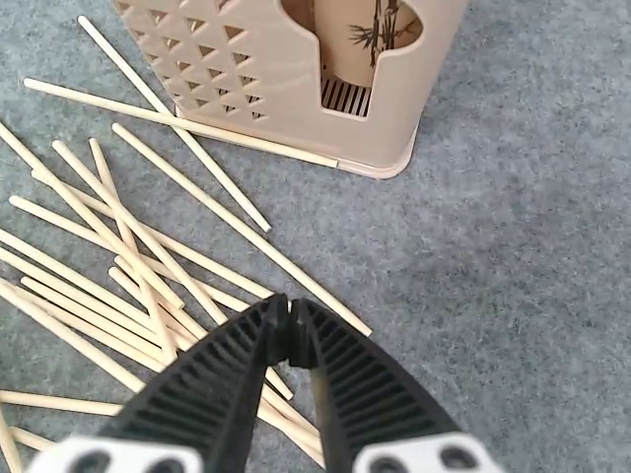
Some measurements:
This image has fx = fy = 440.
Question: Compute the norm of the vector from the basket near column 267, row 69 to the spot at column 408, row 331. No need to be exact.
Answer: about 0.15 metres

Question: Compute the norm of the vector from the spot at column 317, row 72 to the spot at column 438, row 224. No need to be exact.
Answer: about 0.11 metres

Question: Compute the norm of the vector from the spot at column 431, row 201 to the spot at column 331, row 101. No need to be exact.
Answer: about 0.09 metres

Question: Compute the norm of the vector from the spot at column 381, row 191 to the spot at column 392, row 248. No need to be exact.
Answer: about 0.03 metres

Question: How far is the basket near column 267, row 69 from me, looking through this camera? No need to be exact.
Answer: about 0.19 metres

